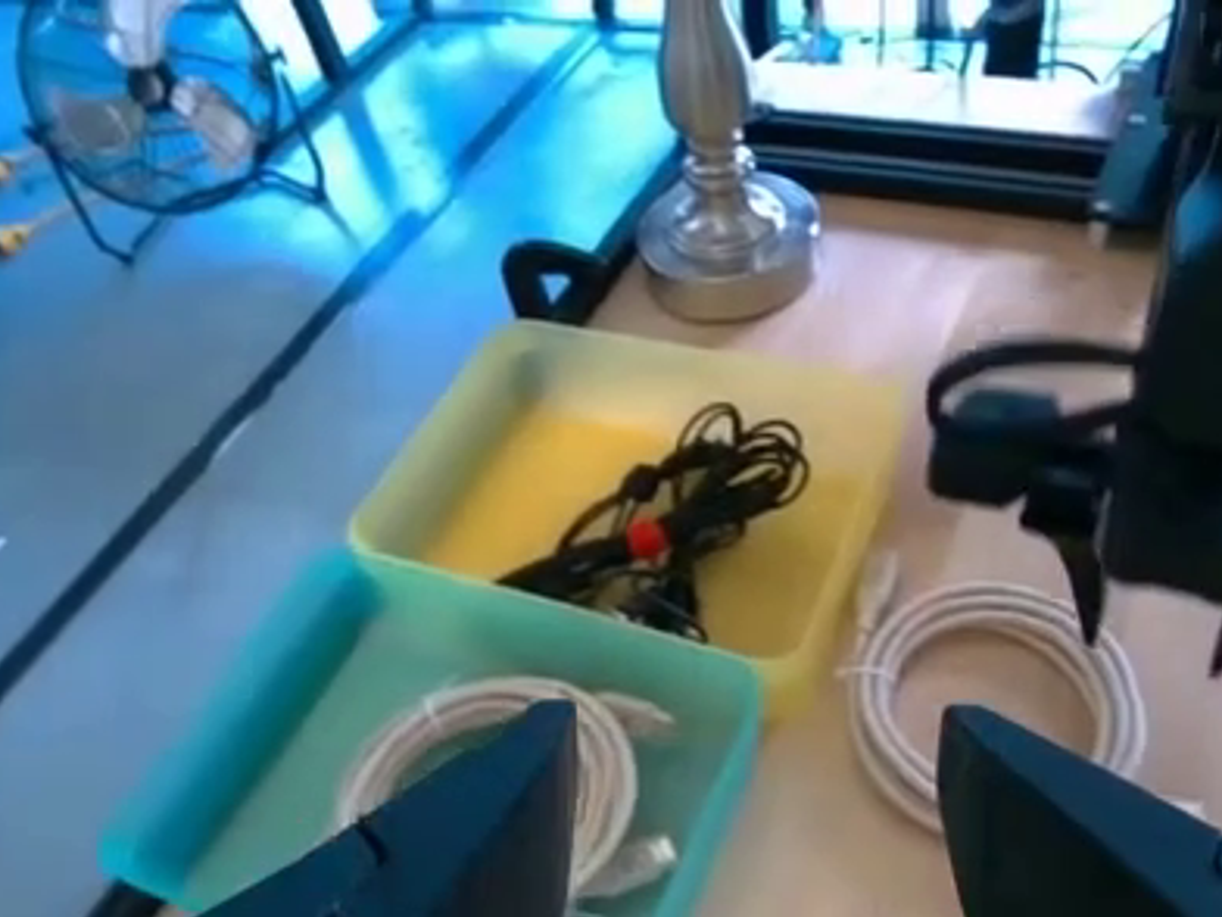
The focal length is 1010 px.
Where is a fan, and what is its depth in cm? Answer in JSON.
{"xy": [157, 92], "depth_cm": 241.8}
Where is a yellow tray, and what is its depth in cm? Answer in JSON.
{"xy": [565, 407], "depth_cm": 65.3}
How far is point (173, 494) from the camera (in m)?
1.96
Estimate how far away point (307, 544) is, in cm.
182.0
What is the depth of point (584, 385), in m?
0.64
